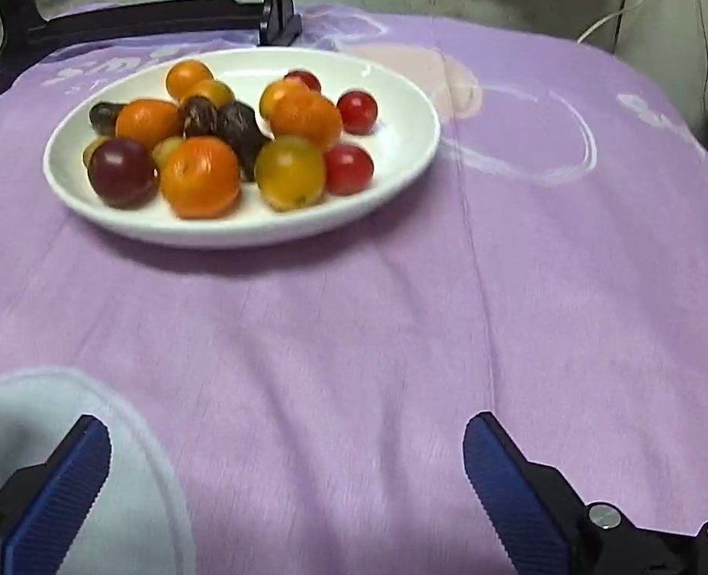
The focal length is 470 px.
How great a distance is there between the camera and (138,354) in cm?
18.8

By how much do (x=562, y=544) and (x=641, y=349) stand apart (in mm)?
171

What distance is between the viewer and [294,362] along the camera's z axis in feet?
0.634

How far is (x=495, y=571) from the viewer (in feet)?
0.450

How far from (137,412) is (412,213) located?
17.8cm

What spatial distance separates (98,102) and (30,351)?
0.197m

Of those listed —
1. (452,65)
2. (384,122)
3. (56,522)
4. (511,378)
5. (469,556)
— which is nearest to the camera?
(56,522)

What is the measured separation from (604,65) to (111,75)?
547 mm

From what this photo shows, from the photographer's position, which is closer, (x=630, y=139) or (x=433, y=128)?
(x=433, y=128)

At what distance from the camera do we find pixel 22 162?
0.939 feet

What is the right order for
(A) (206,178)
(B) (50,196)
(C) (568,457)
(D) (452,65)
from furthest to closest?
(D) (452,65) > (B) (50,196) > (A) (206,178) > (C) (568,457)

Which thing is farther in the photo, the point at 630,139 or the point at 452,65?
the point at 452,65

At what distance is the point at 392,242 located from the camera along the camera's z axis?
248 mm

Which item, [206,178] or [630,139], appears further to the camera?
[630,139]

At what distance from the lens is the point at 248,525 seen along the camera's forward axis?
14.4 centimetres

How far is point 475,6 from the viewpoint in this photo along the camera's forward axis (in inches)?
36.06

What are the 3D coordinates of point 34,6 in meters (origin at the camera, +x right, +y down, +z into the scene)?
(-0.398, -0.373, 0.422)

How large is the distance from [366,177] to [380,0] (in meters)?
0.913

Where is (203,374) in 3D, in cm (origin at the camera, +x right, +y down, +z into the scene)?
(-6.2, 3.6, 18.6)

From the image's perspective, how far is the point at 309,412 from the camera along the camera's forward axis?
178 millimetres

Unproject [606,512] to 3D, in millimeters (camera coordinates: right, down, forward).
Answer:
(49, 42, 73)

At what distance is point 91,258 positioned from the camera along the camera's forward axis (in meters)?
0.224

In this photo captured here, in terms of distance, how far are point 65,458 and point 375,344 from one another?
14.1 cm
